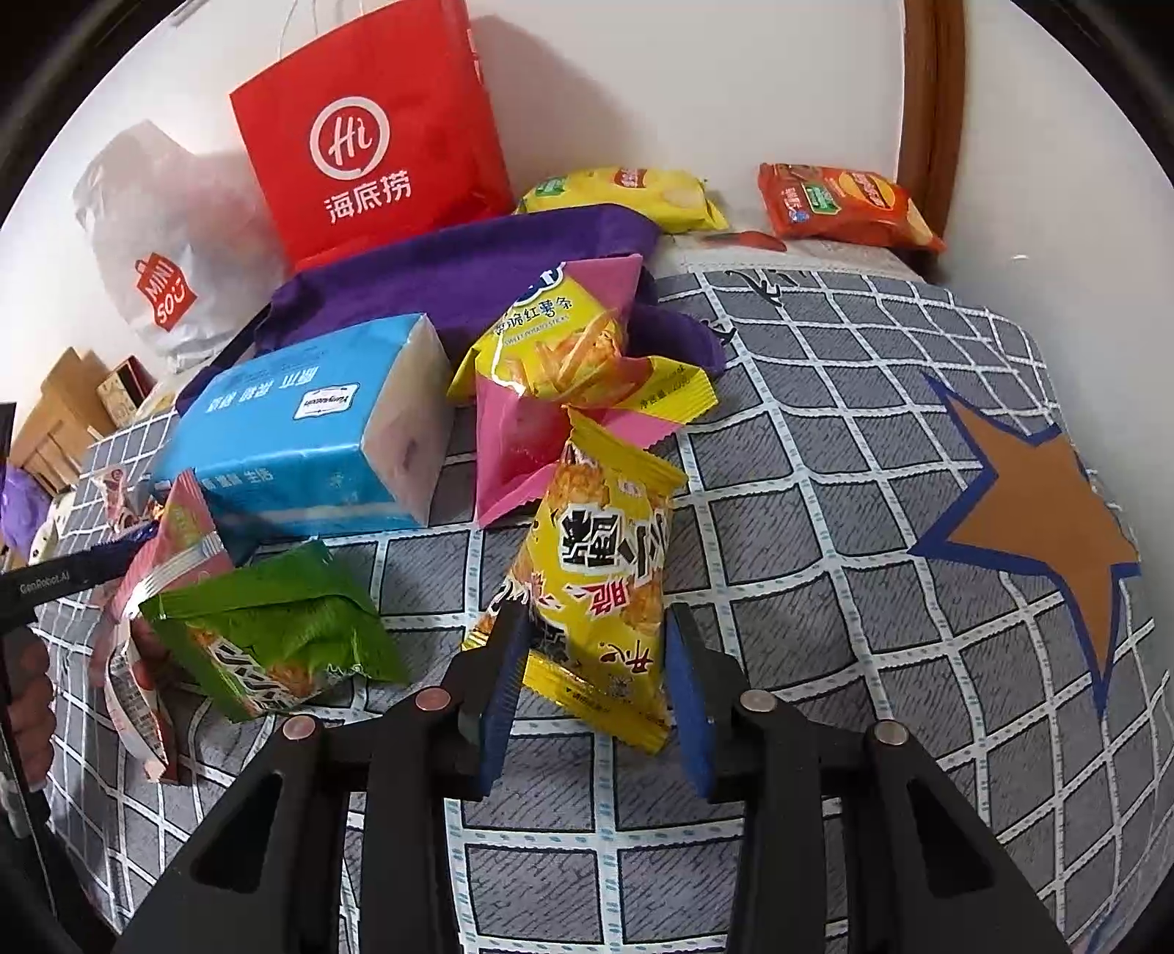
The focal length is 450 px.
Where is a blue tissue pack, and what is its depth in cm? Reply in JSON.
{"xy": [323, 435], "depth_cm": 13.3}
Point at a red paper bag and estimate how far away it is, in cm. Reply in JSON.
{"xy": [328, 153], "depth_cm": 25.8}
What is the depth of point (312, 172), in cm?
26.9
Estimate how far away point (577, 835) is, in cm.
9.7
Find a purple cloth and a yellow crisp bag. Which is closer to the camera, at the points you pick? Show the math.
Purple cloth: at (462, 276), depth ≈ 31.9 cm
Yellow crisp bag: at (588, 568), depth ≈ 10.7 cm
Depths: 10.7 < 31.9
Closer to the camera: yellow crisp bag
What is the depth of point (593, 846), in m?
0.095
